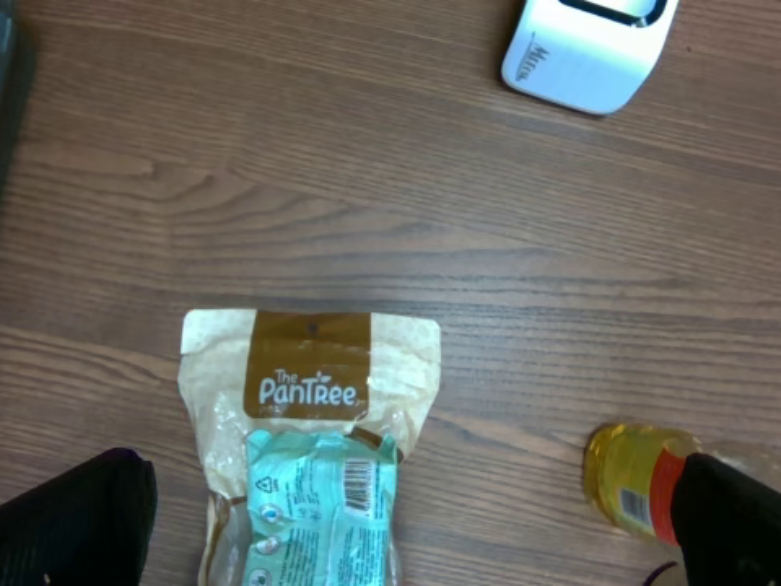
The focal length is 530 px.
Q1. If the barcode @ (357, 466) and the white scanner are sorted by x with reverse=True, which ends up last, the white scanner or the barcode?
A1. the barcode

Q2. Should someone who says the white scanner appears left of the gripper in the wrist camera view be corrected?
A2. yes

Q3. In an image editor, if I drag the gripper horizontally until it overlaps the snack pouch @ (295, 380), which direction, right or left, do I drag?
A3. left

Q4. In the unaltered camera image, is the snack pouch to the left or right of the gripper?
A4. left

